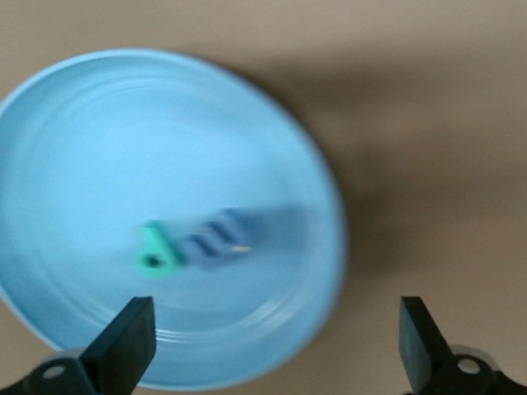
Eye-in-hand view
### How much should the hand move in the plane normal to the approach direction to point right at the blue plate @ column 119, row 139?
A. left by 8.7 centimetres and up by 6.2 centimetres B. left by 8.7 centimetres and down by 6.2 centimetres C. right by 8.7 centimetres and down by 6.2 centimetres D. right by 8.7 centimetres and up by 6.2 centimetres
A

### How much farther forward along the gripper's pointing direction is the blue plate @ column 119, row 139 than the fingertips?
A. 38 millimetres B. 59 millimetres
B

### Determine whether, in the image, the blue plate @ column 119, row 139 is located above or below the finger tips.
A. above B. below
A

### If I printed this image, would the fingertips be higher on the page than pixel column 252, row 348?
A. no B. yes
B

